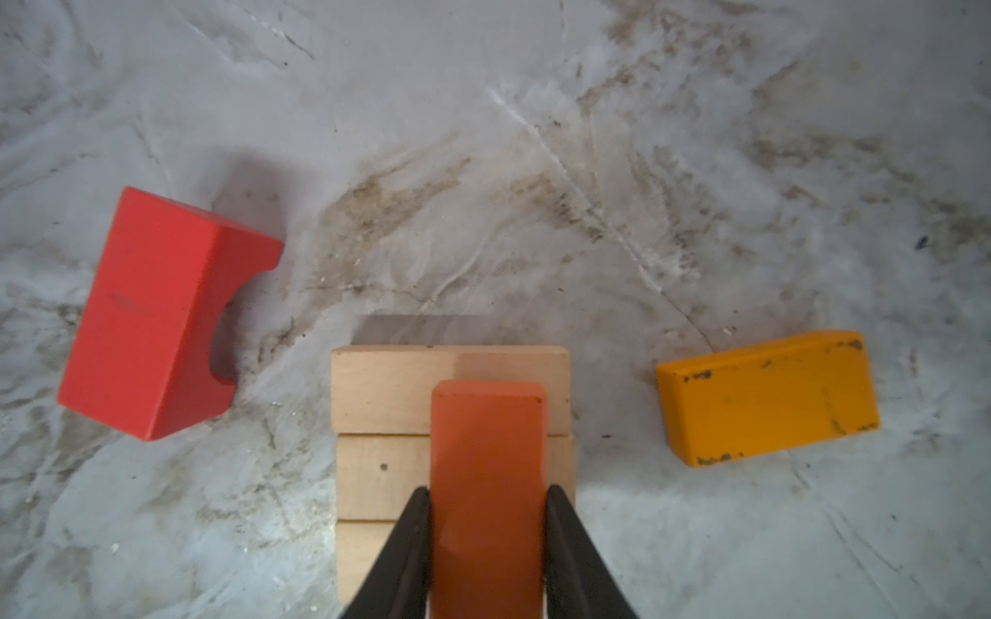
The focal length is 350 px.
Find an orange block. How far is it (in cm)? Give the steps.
Pixel: (486, 418)
Edge pixels: (431, 499), (544, 500)
Apparent size = √((544 − 431)² + (500 − 499)²) = 113 px
Physical size ≈ 2.8 cm
Depth = focal length × physical size / apparent size = 350 × 2.8 / 113 = 8.7 cm
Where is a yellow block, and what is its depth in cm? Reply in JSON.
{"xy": [782, 394], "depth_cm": 10.4}
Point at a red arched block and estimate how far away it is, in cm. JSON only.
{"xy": [180, 256], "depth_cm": 9.4}
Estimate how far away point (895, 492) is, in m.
0.118
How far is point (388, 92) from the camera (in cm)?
12.1
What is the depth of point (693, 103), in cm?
11.7
